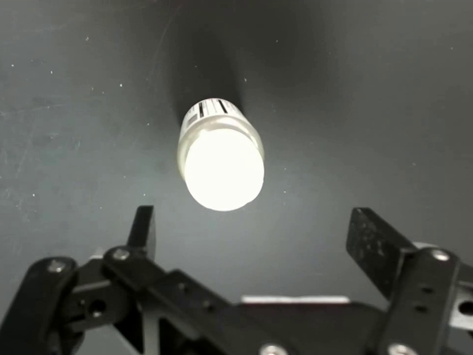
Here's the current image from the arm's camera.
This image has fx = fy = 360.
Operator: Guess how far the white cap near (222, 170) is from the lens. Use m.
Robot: ~0.184 meters
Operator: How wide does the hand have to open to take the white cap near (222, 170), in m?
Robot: ~0.042 meters
